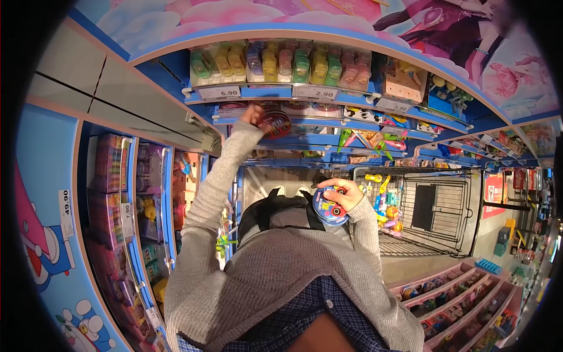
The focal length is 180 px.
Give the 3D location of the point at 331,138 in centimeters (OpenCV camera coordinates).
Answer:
(17.5, -17.4, 78.1)

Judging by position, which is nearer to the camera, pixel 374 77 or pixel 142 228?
pixel 374 77

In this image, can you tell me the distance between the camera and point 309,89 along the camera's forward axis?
0.329 metres

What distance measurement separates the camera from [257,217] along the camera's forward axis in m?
0.429

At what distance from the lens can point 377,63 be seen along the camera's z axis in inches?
12.87

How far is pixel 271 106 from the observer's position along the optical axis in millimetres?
511

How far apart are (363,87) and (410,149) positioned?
0.646 meters

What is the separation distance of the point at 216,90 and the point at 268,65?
118mm

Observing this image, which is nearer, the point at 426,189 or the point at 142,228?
the point at 142,228

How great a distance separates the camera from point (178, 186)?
0.687 meters

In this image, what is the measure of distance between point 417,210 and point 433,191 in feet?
0.534

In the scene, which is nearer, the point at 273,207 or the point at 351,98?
the point at 351,98

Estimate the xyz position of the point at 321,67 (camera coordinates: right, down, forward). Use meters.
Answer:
(0.056, -0.206, 0.292)

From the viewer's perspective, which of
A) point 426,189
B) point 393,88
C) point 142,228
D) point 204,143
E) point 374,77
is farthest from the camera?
point 204,143

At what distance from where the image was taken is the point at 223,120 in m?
0.536

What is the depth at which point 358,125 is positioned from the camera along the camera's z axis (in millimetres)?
563

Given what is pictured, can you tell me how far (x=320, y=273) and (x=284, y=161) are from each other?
2.822 ft

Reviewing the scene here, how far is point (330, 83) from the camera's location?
1.101 ft

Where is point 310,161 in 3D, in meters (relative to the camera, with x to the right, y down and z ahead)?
(0.108, -0.091, 1.052)

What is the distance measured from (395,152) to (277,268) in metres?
0.829

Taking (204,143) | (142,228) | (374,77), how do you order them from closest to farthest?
1. (374,77)
2. (142,228)
3. (204,143)

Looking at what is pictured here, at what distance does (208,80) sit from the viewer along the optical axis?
0.342m

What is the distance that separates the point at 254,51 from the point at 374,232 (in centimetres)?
46.4
